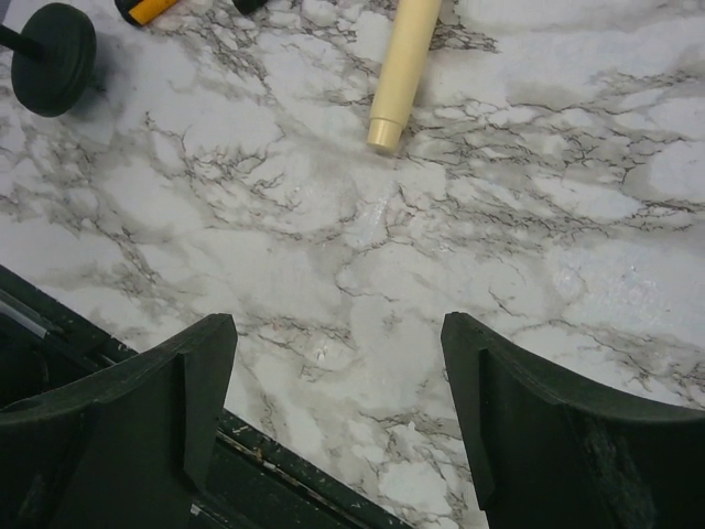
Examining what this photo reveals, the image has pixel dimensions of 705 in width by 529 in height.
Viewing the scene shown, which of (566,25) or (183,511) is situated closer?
(183,511)

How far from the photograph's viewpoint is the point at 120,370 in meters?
0.093

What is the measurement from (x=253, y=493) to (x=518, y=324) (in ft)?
0.891

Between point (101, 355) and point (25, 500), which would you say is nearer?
point (25, 500)

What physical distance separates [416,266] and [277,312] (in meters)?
0.130

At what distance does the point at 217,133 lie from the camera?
1.353 ft

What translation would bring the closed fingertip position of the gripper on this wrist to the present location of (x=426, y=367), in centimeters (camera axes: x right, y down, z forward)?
(6.3, 6.1, 19.8)

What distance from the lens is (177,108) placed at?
0.427 meters

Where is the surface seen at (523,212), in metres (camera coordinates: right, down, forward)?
(0.130, -0.042, 0.333)

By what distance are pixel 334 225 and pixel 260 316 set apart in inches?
4.17

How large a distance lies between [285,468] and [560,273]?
28.0 cm

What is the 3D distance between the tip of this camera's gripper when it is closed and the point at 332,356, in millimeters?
228

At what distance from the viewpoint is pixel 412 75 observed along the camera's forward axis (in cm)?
33.7

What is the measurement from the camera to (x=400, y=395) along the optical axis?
352mm

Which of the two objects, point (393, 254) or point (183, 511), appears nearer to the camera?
point (183, 511)

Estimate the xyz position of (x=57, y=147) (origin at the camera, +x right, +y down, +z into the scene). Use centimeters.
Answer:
(-32.5, -13.1, 46.7)

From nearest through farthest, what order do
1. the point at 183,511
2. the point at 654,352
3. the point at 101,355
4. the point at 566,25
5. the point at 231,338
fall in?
the point at 183,511, the point at 231,338, the point at 654,352, the point at 566,25, the point at 101,355

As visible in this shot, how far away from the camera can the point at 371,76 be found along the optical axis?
0.373 m

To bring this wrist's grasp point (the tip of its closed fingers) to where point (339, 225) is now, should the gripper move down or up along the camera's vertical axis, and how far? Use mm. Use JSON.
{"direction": "up", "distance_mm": 55}

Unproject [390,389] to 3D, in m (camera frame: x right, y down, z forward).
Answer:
(0.029, 0.100, 0.354)

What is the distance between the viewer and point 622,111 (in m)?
0.318

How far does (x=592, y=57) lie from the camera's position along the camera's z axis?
0.326m

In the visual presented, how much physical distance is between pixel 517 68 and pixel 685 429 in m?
0.358

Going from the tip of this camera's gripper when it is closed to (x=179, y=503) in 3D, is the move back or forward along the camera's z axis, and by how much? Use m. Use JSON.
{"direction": "back", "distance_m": 0.047}

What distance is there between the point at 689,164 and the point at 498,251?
0.144m

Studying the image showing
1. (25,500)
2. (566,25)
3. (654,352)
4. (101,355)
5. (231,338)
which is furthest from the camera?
(101,355)

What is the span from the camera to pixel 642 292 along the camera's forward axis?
1.011ft
